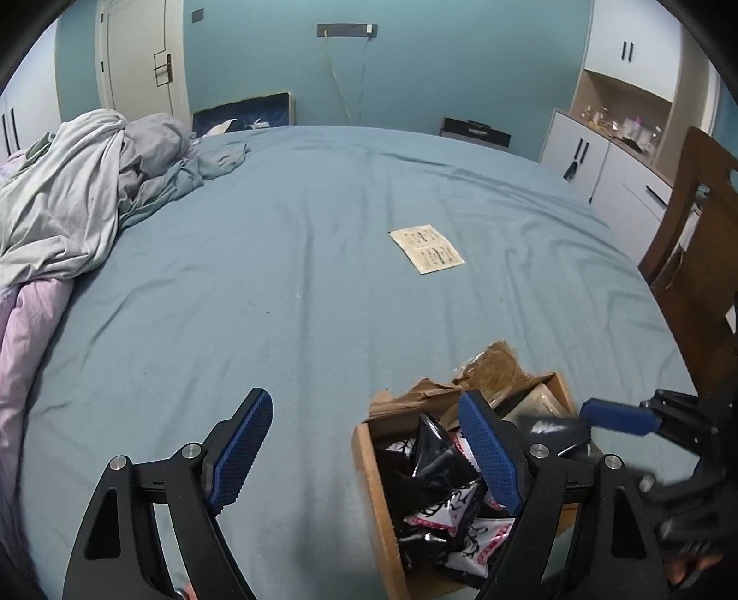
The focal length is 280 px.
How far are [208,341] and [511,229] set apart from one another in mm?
507

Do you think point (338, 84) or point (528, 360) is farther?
point (338, 84)

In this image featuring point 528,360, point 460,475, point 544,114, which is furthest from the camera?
point 544,114

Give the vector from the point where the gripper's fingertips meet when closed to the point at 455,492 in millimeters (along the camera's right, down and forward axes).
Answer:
(57, 77, 18)

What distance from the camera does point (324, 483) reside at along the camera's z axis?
0.203 m

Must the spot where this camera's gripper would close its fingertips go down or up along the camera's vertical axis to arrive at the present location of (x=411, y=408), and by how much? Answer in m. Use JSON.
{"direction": "down", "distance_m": 0.024}

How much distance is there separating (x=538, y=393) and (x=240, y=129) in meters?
1.705

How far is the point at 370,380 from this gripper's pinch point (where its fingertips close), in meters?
0.137

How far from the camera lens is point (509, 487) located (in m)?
0.062

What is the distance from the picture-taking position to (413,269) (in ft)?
1.195

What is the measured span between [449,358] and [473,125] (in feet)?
5.269

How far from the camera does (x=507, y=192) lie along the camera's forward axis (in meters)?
0.556

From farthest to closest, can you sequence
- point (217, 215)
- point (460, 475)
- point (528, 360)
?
1. point (217, 215)
2. point (528, 360)
3. point (460, 475)

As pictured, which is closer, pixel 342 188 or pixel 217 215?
pixel 217 215

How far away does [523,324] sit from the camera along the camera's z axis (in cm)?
32.2

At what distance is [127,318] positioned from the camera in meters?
0.276

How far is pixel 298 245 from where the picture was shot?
0.376 m

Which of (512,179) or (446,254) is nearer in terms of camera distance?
(446,254)

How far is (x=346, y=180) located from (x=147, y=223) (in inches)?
15.76

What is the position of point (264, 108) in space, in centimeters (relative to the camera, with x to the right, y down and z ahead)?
(-58.8, -120.0, 126.4)

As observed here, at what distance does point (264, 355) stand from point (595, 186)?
1656 mm

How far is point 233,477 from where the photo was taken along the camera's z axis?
70 millimetres

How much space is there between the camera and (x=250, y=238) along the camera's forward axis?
382mm

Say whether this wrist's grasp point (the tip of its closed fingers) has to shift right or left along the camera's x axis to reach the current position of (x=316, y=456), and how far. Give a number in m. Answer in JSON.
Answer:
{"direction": "left", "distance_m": 0.041}

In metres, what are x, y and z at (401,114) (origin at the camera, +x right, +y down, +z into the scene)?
(0.212, -1.186, 1.382)

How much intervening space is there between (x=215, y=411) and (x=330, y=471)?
0.389 feet

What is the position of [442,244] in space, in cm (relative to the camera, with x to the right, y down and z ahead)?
(11.2, -10.3, 40.0)
